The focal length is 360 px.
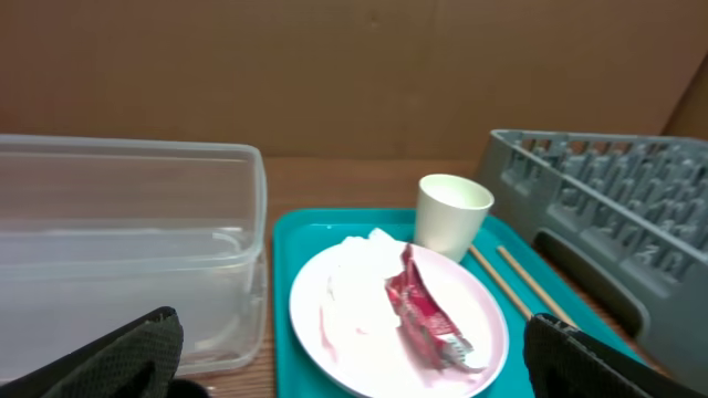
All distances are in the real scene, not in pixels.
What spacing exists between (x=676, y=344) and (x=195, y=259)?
0.407 metres

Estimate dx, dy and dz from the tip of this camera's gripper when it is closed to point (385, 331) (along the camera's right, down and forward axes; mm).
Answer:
(27, 79, 213)

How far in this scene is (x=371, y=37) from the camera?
0.558 metres

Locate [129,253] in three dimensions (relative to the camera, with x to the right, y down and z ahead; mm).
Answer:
(-222, 53, 352)

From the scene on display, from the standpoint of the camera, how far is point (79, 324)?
0.214 meters

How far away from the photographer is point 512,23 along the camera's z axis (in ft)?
1.997

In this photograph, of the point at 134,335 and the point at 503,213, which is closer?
the point at 134,335

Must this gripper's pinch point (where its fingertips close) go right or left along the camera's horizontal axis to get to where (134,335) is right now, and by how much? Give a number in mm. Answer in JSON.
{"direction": "left", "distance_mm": 46}

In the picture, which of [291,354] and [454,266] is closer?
[291,354]

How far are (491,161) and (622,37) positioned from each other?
0.414 meters

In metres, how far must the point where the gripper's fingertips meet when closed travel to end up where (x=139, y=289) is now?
0.172

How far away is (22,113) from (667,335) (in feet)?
2.637

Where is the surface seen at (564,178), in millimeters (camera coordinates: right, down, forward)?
(252, -26, 430)

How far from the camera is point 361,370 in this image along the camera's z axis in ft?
0.886

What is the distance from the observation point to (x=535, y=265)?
16.39 inches

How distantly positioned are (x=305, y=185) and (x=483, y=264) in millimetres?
273

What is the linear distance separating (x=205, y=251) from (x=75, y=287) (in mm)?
170

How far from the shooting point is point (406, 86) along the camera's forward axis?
24.22 inches

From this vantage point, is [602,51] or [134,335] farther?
[602,51]

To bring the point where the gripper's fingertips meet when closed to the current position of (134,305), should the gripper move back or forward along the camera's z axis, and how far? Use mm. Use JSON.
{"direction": "forward", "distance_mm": 122}

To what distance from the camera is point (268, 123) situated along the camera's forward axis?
585 millimetres

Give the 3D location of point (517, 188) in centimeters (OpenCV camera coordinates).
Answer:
(22.6, -1.6, 50.2)

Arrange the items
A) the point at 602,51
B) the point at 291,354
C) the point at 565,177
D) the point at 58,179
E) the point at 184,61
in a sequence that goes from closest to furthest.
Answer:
the point at 291,354, the point at 58,179, the point at 565,177, the point at 184,61, the point at 602,51

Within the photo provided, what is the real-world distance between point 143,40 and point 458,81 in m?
0.496

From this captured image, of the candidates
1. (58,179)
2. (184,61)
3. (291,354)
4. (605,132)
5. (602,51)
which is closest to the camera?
(291,354)

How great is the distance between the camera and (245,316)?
0.257 m

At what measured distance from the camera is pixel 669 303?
1.062 feet
